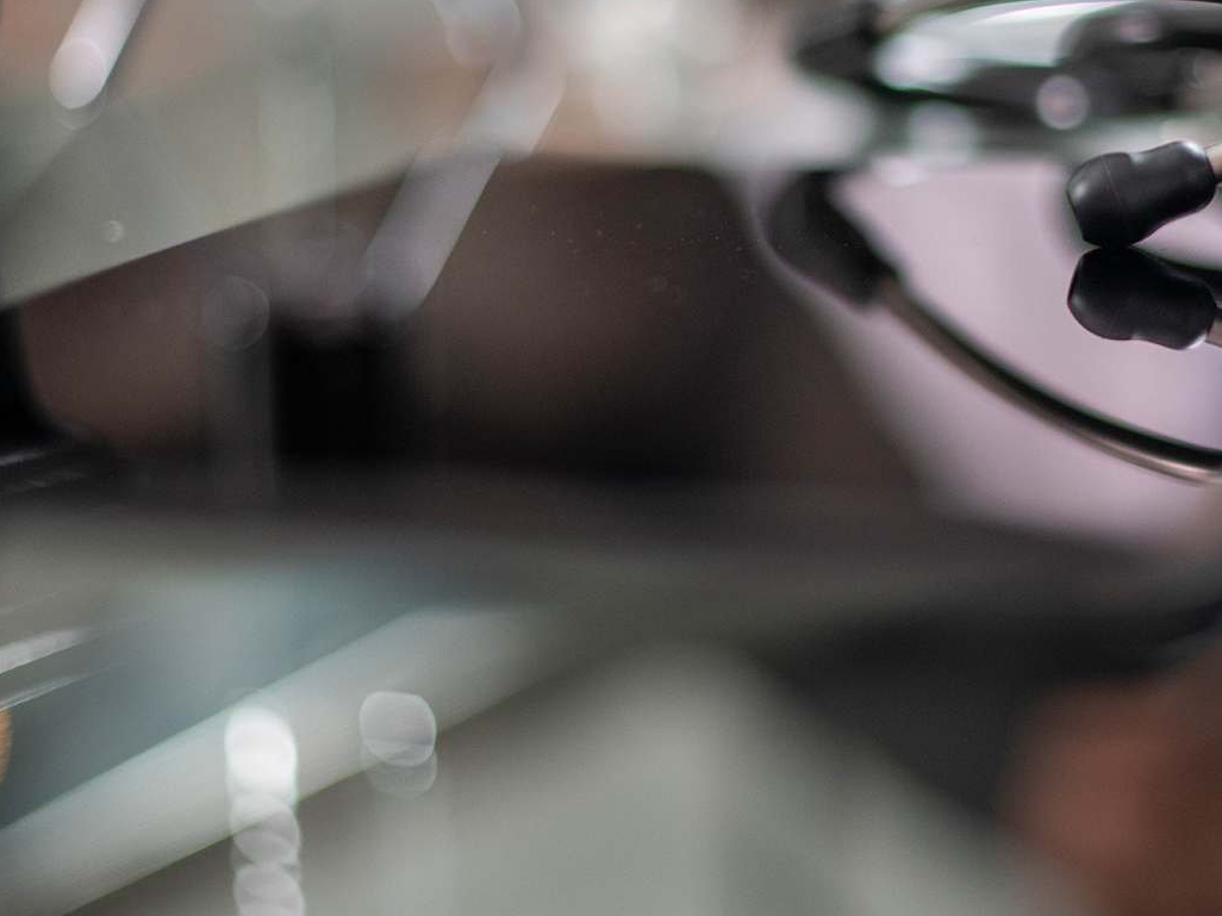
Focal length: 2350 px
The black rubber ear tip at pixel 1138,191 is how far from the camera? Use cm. Depth: 27.8 cm.
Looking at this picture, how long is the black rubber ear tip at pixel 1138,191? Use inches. 0.7 in end to end.
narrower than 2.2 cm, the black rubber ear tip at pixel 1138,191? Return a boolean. True
